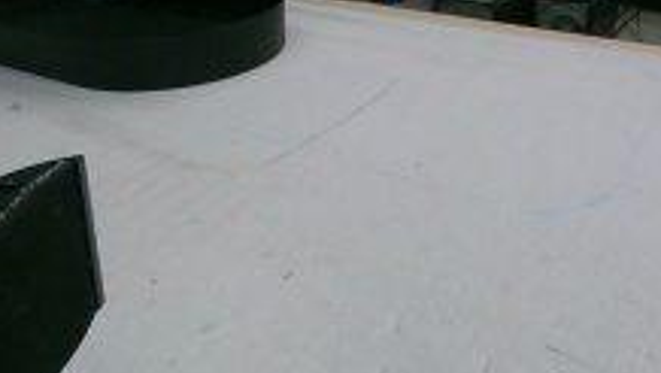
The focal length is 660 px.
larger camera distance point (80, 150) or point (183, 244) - point (80, 150)
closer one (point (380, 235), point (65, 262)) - point (65, 262)
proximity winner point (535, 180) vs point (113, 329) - point (113, 329)
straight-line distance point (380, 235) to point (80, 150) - 15.7 centimeters
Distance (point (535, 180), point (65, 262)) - 21.6 centimeters
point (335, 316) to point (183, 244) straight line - 6.8 centimeters
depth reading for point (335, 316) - 20.2 centimeters
